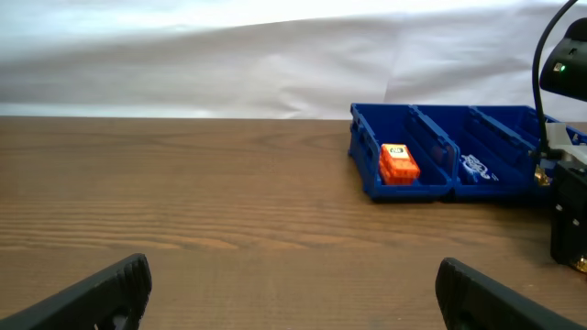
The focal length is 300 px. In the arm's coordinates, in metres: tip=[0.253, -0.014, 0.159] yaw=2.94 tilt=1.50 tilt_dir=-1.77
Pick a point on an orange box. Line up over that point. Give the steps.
Orange box: at (398, 166)
Going straight down, the gripper lands: below the image
Gap right in the image ≈ 0.130 m
Gap up in the image ≈ 0.277 m
Image right, in the arm's axes = (cos(yaw), sin(yaw)) = (cos(2.94), sin(2.94)) = (-0.980, 0.200)
Image up, in the arm's axes = (-sin(yaw), cos(yaw)) = (-0.200, -0.980)
Move = gap right * image right + gap up * image up = 0.130 * (-0.980, 0.200) + 0.277 * (-0.200, -0.980) = (-0.183, -0.245) m
New position = tip + move = (0.253, -0.014) + (-0.183, -0.245) = (0.070, -0.259) m
Length of the move = sqrt((-0.183)^2 + (-0.245)^2) = 0.306 m
Lined up to begin with (within 0.02 m)? 0.306 >= 0.02, so no
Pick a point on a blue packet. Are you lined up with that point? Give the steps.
Blue packet: at (475, 173)
Going straight down, the gripper lands: below the image
Gap right in the image ≈ 0.235 m
Gap up in the image ≈ 0.282 m
Image right, in the arm's axes = (cos(yaw), sin(yaw)) = (cos(2.94), sin(2.94)) = (-0.980, 0.200)
Image up, in the arm's axes = (-sin(yaw), cos(yaw)) = (-0.200, -0.980)
Move = gap right * image right + gap up * image up = 0.235 * (-0.980, 0.200) + 0.282 * (-0.200, -0.980) = (-0.287, -0.229) m
New position = tip + move = (0.253, -0.014) + (-0.287, -0.229) = (-0.034, -0.243) m
Length of the move = sqrt((-0.287)^2 + (-0.229)^2) = 0.367 m
Lined up (within 0.02 m)? 0.367 >= 0.02, so no
